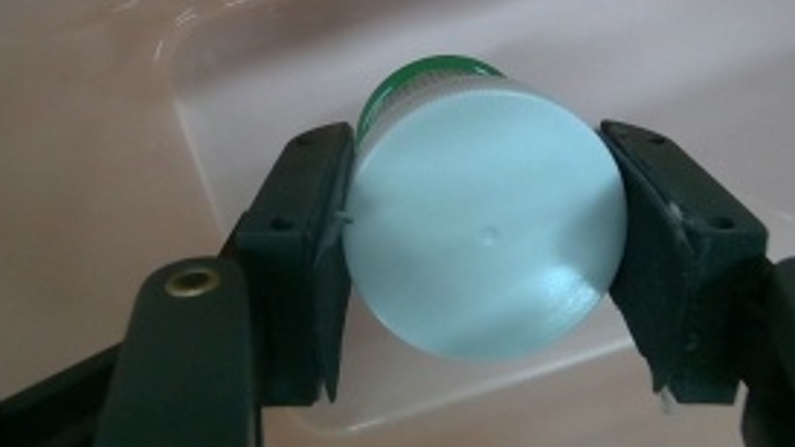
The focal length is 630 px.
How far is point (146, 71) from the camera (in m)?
0.181
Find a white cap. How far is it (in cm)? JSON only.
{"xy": [485, 204], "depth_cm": 8.8}
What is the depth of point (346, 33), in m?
0.188
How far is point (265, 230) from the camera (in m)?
0.074
